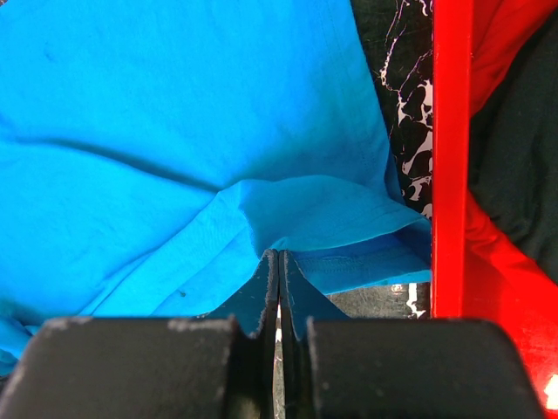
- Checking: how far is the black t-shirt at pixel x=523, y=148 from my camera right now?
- 14.9 centimetres
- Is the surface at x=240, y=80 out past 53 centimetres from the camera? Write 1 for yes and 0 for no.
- 0
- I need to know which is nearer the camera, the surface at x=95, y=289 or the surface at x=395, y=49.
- the surface at x=395, y=49
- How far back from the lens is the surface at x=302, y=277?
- 10.9 centimetres
